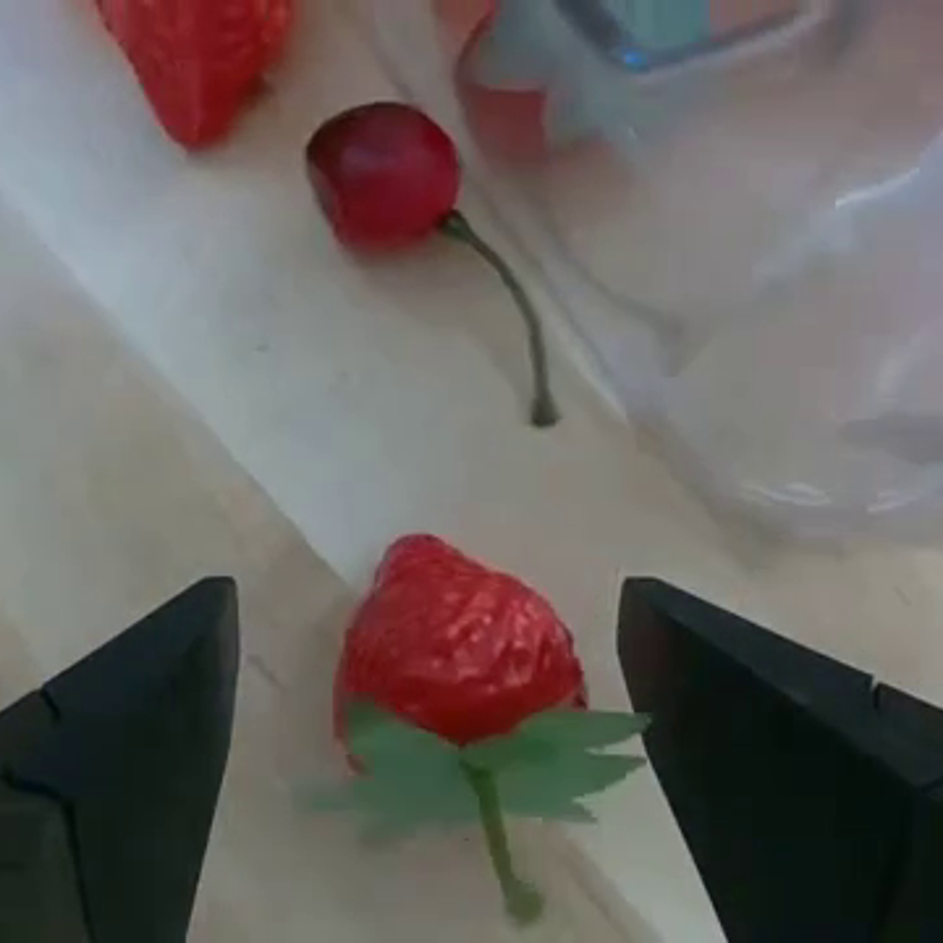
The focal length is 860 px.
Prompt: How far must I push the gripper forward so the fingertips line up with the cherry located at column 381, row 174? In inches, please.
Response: 1.1

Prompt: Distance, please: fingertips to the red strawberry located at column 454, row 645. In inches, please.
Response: 0.4

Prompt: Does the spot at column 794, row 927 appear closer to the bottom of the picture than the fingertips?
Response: yes

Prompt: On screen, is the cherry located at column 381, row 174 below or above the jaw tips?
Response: above

